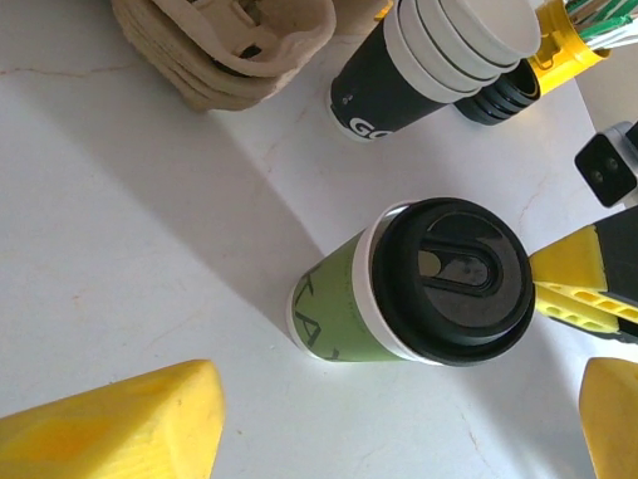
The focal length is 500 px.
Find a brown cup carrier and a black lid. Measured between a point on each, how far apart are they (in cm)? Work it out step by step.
Brown cup carrier: pixel (217, 0), depth ≈ 31.6 cm
Black lid: pixel (451, 270), depth ≈ 24.8 cm
Offset in the image plane ≈ 21.7 cm
Depth offset = 31.6 - 24.8 = 6.8 cm
Straight-line distance = √(offset in the image plane² + depth offset²) = √(21.7² + 6.8²) = 22.7 cm
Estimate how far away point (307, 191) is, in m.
0.37
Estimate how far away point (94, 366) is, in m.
0.25
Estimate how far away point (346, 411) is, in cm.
32.4
